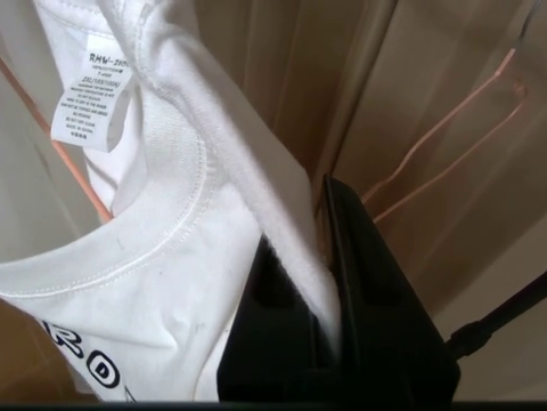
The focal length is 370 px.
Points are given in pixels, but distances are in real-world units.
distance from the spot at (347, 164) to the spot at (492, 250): 386 millimetres
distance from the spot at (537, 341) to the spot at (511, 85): 540 millimetres
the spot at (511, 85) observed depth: 565 millimetres
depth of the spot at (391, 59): 702 millimetres
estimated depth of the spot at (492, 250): 725 millimetres
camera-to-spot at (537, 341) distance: 736 millimetres
